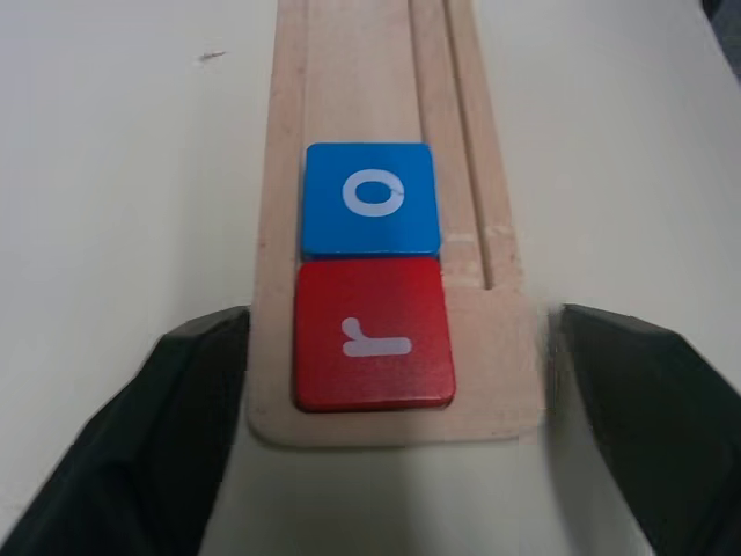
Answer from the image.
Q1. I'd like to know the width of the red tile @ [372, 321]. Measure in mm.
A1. I'd estimate 31 mm.

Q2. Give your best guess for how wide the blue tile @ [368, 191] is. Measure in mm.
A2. Looks like 30 mm.

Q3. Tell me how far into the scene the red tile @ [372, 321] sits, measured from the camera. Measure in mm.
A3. 94 mm from the camera.

